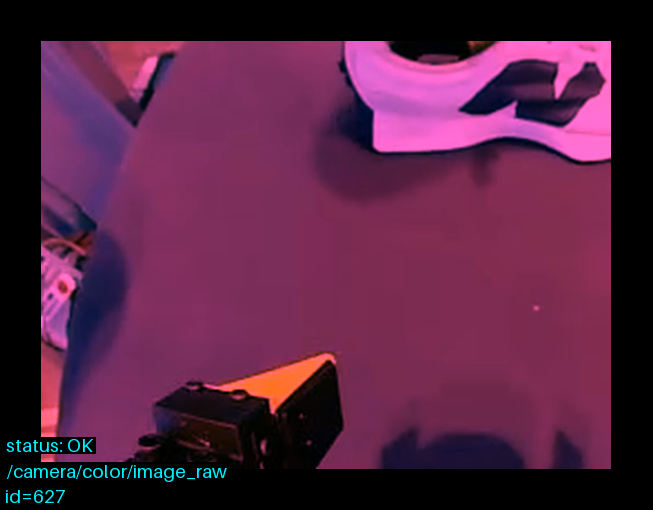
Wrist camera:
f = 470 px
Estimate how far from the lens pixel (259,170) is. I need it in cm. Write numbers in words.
thirty-nine centimetres
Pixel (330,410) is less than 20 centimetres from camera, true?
yep
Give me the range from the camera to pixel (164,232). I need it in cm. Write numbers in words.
forty centimetres
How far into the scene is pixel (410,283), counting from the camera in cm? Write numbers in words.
thirty-two centimetres
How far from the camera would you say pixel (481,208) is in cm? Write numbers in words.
thirty-two centimetres
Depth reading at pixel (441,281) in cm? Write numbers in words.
thirty-one centimetres
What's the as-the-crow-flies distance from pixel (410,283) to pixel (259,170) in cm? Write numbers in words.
sixteen centimetres
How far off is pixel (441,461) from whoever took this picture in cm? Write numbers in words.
twenty-seven centimetres
